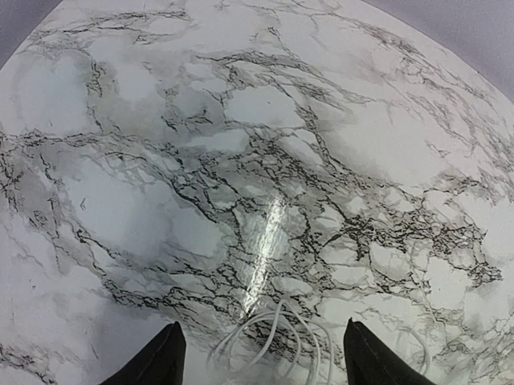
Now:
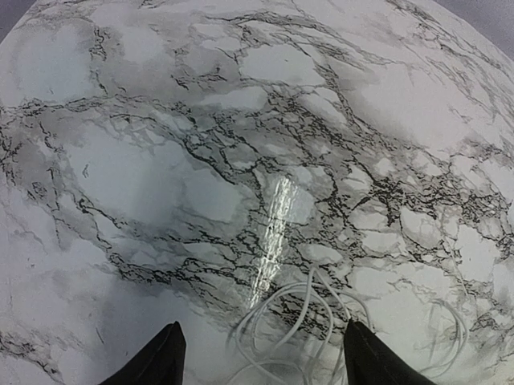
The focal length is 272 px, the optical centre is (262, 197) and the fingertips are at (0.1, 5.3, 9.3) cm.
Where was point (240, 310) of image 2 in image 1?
[218, 334]
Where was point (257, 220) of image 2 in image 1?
[235, 256]
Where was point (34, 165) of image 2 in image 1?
[35, 194]
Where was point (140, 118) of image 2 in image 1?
[132, 157]
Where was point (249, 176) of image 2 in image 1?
[229, 216]
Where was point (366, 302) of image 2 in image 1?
[334, 330]
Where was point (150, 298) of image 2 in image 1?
[140, 321]
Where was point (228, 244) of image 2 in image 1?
[209, 276]
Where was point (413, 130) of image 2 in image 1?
[387, 168]
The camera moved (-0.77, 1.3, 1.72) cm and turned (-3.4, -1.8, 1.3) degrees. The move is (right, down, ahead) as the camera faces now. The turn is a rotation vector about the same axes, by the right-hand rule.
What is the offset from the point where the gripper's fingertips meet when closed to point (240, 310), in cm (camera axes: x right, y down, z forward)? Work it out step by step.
Same point in image 1: (218, 334)
Lens distortion: too large to triangulate
Estimated depth ≈ 13.0 cm
Right of the camera ≈ -1.1 cm
Down from the camera ≈ 5.8 cm
Offset = (right, down, depth) - fingertips = (-1.1, 5.8, 13.0) - (0.1, 5.3, 9.3) = (-1.2, 0.5, 3.7) cm
Is that point where the fingertips would close? no
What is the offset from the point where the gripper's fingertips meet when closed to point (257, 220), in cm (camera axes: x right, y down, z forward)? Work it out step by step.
Same point in image 1: (235, 256)
Lens distortion: small
Without the rotation = (235, 256) rotated by (3.4, 1.8, -1.3) degrees = (245, 240)
Disparity in y = 240 - 220 = 20 px
Pixels from centre = 240 - 197 = 43 px
Depth = (focal length × move down - pixels from centre × move ahead) / disparity = (272 × 1.3 - 43 × 1.72) / 20 = (353.6 - 73.96) / 20 = 279.64 / 20 = 14.0 cm
Right of the camera = (x - centre x) × depth / focal length = (257 - 262) × 14.0 / 272 = -0.3 cm
Down from the camera = (y - centre y) × depth / focal length = (220 - 197) × 14.0 / 272 = 1.2 cm
Offset = (right, down, depth) - fingertips = (-0.3, 1.2, 14.0) - (0.1, 5.3, 9.3) = (-0.4, -4.1, 4.7) cm
Is that point where the fingertips would close? no
